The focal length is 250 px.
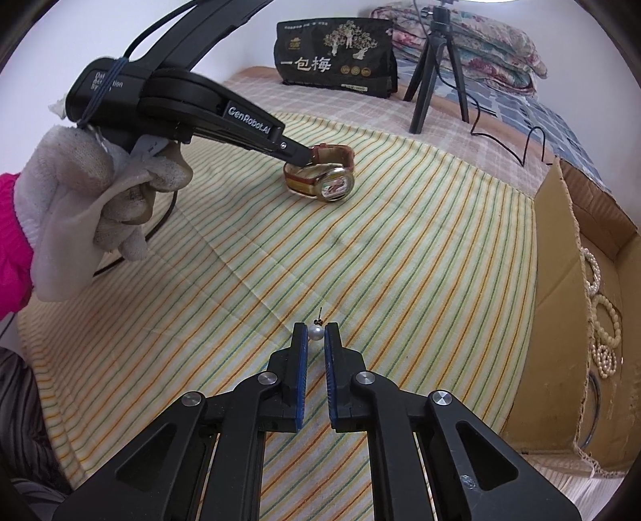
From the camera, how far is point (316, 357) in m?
0.12

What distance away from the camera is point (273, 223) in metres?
0.18

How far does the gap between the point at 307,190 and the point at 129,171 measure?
0.13 metres

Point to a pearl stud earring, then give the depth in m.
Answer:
[316, 332], 0.128 m

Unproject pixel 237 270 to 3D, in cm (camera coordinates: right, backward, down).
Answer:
(-5.5, -15.6, 0.7)

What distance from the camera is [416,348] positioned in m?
0.12

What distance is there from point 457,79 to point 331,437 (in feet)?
1.41

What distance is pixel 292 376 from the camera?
7.8 cm

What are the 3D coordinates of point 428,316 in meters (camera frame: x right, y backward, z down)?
(0.063, -0.133, 0.032)

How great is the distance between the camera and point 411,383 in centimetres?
11.2

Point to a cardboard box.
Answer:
(562, 281)

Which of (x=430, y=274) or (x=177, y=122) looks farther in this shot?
(x=430, y=274)

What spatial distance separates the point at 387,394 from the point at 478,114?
19.02 inches

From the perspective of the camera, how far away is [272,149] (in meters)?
0.13

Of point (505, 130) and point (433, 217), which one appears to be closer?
point (433, 217)

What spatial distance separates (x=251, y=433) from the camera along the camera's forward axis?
0.05 meters

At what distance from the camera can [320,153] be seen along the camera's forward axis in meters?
0.20

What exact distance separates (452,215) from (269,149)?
14.6 cm

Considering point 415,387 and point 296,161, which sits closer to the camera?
point 415,387
